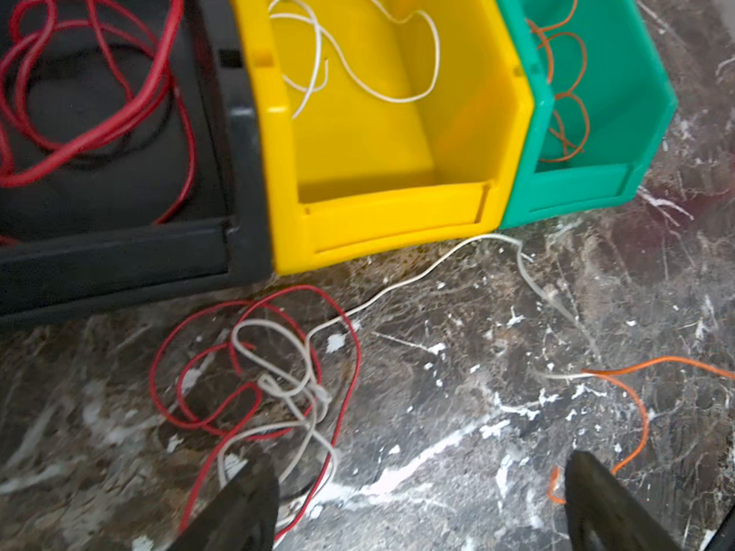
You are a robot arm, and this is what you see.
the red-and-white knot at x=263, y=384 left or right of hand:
left
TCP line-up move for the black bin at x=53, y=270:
left: 115mm / up: 30mm
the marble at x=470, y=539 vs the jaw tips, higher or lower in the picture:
lower
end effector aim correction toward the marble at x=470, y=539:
right: 25mm / down: 119mm
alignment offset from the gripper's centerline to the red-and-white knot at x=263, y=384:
left: 71mm / down: 38mm
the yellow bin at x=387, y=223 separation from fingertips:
105mm
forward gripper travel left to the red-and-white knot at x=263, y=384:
68mm
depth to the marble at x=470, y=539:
195mm
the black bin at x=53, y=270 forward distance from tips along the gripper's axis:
44mm
